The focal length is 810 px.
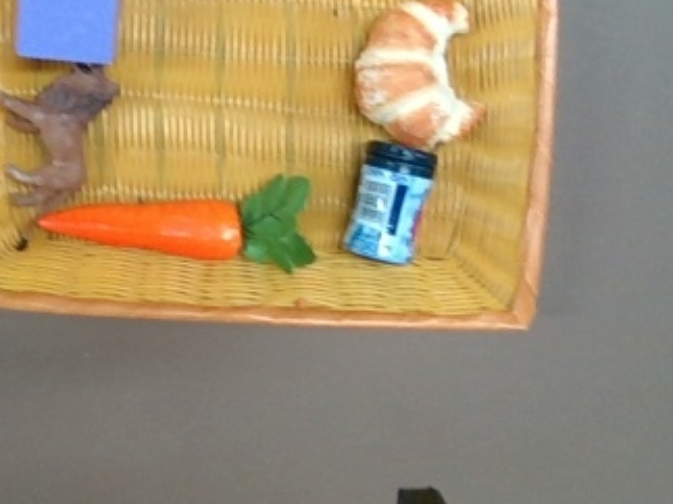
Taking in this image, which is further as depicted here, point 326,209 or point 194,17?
point 326,209

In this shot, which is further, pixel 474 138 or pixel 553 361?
pixel 553 361

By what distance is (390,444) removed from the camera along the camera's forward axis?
62.6 centimetres

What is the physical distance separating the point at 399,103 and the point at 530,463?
0.299 meters

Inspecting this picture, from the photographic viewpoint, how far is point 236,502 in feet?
2.023

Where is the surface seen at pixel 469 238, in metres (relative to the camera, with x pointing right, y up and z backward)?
(0.092, 0.010, -0.593)

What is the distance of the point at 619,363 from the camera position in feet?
2.101

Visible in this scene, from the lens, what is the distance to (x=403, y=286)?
57.1cm

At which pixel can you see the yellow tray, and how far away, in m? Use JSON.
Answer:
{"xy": [234, 300], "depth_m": 0.536}

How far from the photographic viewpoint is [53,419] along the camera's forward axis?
0.585 m

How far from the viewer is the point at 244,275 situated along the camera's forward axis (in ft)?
1.821

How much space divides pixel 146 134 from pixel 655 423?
0.438 metres

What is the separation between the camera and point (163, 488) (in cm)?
60.6

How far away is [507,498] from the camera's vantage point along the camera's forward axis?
0.648m

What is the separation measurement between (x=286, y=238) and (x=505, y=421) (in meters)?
0.225

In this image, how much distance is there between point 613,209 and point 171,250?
12.64 inches

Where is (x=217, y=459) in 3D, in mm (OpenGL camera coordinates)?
(-91, -156, -608)

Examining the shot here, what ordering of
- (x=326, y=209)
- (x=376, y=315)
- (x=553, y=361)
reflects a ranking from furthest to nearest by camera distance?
1. (x=553, y=361)
2. (x=326, y=209)
3. (x=376, y=315)
